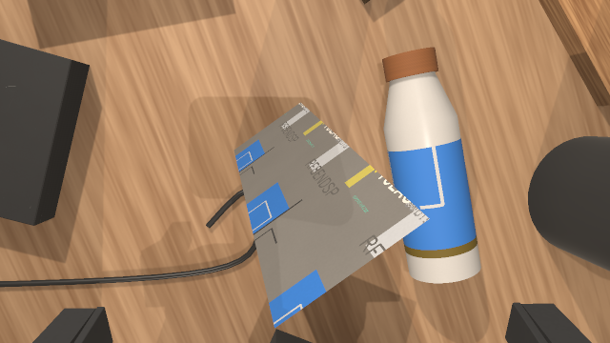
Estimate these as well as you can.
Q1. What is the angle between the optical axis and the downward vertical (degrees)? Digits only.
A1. 7

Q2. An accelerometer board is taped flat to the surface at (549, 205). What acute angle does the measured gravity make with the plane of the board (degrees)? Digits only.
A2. 0

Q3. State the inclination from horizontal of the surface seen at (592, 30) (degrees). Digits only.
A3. 0

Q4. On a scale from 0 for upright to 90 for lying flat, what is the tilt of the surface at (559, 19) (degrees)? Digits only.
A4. 0

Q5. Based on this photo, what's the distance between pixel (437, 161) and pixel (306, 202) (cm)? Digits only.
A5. 10.2

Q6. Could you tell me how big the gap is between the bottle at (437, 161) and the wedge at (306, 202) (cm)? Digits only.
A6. 2.5

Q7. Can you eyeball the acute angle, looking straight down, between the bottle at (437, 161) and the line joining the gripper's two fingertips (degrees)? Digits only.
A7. 79

